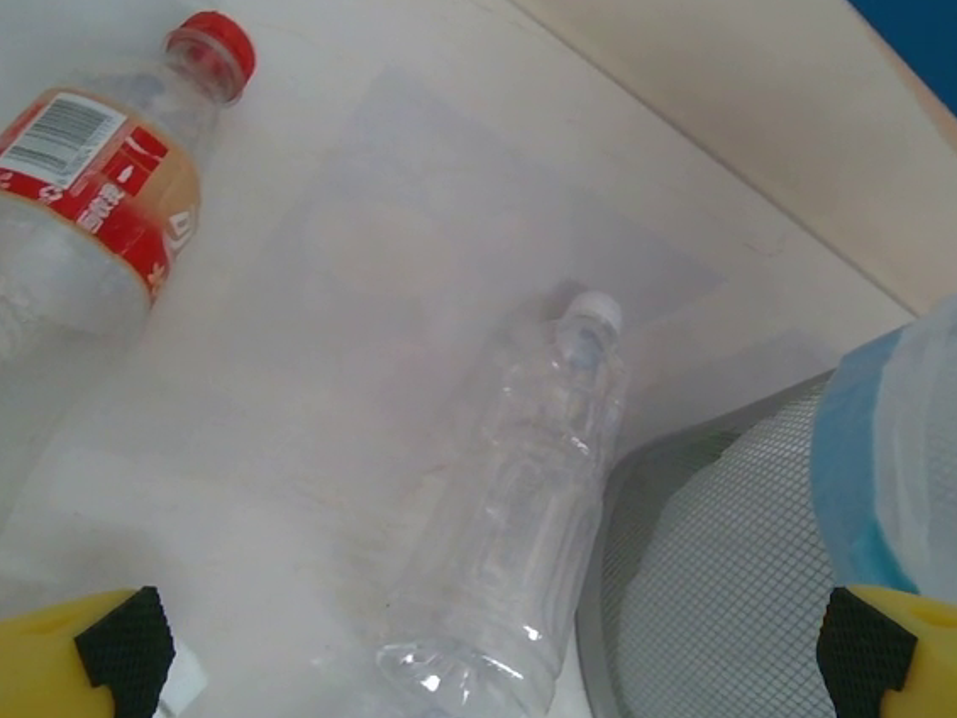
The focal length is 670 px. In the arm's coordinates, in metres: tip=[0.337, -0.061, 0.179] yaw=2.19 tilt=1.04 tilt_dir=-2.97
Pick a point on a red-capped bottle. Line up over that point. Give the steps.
Red-capped bottle: at (55, 222)
Where the gripper would land: (198, 659)
Gap right in the image: about -0.070 m
Gap up in the image: about 0.104 m
Image right, in the arm's axes = (cos(yaw), sin(yaw)) = (cos(2.19), sin(2.19)) = (-0.580, 0.814)
Image up, in the arm's axes = (-sin(yaw), cos(yaw)) = (-0.814, -0.580)
Move = gap right * image right + gap up * image up = -0.070 * (-0.580, 0.814) + 0.104 * (-0.814, -0.580) = (-0.044, -0.117) m
Target = tip + move = (0.337, -0.061) + (-0.044, -0.117) = (0.293, -0.178) m
Distance to move = sqrt((-0.044)^2 + (-0.117)^2) = 0.125 m
Already lined up (within 0.02 m)? 0.125 >= 0.02, so no
